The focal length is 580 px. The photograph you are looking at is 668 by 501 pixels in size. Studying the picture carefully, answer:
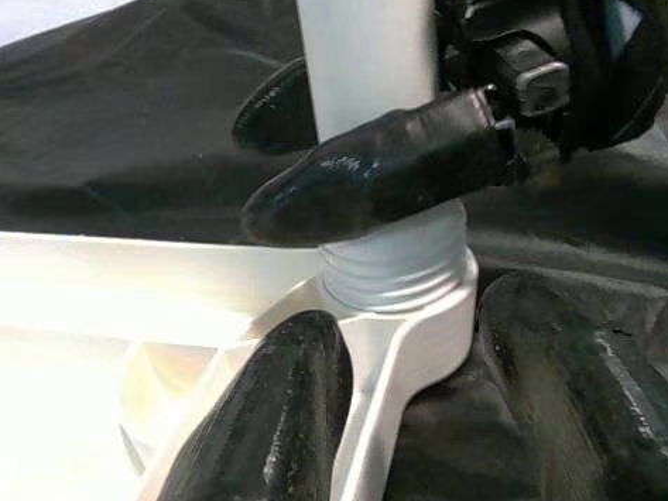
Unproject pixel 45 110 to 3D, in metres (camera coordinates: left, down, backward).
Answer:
(0.199, -0.097, -0.406)

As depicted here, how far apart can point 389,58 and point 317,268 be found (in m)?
0.070

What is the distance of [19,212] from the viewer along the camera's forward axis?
30.8 cm

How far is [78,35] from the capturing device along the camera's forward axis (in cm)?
52.4

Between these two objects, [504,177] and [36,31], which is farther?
[36,31]

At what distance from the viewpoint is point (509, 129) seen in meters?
0.138

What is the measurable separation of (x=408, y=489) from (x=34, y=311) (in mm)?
157

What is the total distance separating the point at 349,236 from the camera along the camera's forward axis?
152 mm

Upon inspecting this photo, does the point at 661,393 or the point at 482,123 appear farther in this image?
the point at 482,123

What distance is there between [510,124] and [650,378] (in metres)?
0.087

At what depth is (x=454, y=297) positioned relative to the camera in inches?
6.73

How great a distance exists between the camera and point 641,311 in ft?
0.636

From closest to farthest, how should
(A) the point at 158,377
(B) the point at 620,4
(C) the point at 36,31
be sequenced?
(B) the point at 620,4 → (A) the point at 158,377 → (C) the point at 36,31

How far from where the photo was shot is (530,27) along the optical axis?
13.8cm

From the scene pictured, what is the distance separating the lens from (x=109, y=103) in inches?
16.02

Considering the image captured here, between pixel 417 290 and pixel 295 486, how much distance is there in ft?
0.357

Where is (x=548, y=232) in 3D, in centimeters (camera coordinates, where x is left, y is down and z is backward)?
(-8.9, -0.8, -23.4)

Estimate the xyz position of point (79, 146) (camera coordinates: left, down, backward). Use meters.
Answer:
(0.154, -0.063, -0.355)

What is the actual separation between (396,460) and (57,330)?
0.128 m

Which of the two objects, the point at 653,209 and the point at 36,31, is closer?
the point at 653,209

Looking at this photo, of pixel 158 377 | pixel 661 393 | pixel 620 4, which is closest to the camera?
pixel 661 393

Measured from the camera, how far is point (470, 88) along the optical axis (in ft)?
0.471

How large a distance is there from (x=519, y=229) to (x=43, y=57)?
43.9 centimetres
